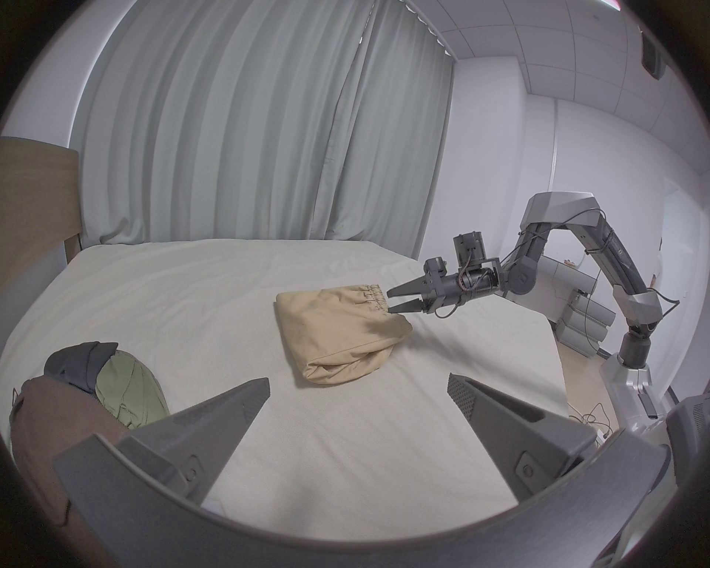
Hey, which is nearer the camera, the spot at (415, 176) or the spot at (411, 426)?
The spot at (411, 426)

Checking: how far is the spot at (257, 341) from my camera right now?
0.320 m

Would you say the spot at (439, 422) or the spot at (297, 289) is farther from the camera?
The spot at (297, 289)

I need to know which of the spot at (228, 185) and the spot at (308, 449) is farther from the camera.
The spot at (228, 185)

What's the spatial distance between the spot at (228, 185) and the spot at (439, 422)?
1.246 m

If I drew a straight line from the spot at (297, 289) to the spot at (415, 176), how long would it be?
1.722 m

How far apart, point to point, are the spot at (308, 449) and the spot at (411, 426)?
0.143 m

